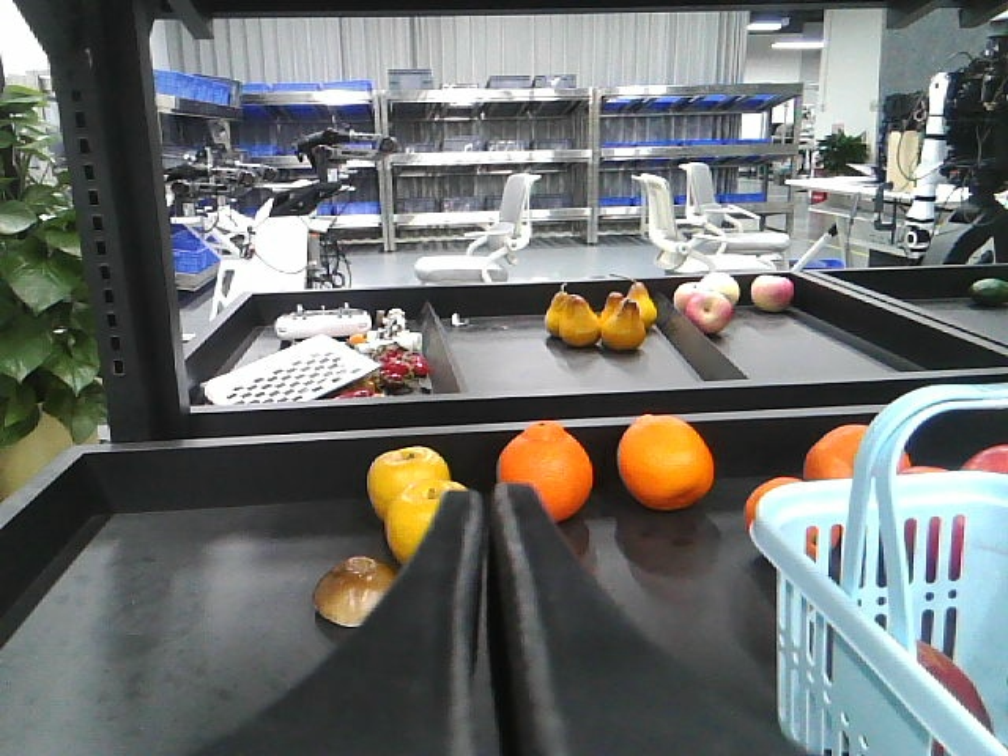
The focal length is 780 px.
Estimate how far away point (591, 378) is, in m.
1.19
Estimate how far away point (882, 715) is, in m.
0.37
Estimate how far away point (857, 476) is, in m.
0.36
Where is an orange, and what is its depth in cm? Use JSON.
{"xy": [663, 457], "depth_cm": 73.7}
